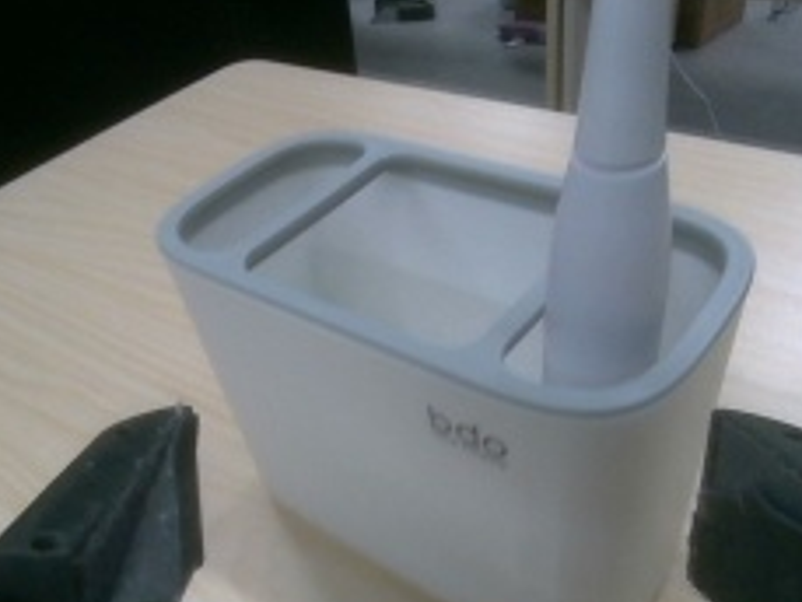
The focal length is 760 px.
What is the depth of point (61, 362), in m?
0.366
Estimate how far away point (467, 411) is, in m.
0.158
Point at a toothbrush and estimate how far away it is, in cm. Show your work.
Location: (611, 218)
Endpoints: (564, 179), (665, 189)
Span in pixels = √((665 − 564)² + (189 − 179)²) = 101 px
Real span ≈ 1.7 cm
Distance from the camera = focal length × real span / span in pixels = 760 × 1.7 / 101 = 12.8 cm
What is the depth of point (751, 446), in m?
0.087
